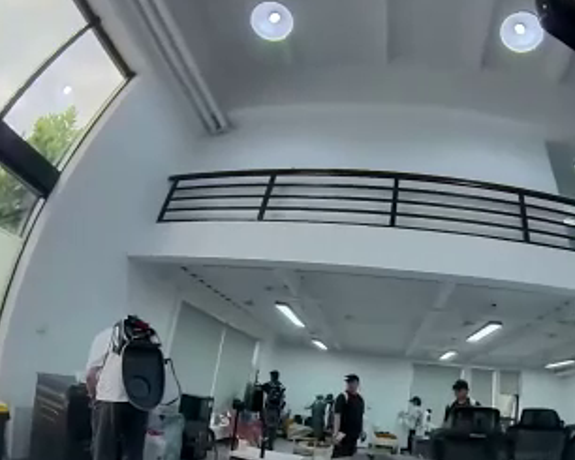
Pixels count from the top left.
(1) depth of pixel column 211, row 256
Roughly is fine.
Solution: 319 cm
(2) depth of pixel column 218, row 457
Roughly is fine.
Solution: 374 cm
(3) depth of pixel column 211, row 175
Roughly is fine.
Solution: 406 cm
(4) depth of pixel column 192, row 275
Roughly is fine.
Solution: 469 cm
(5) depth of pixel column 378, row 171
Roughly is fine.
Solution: 329 cm
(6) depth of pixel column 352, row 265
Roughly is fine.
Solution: 265 cm
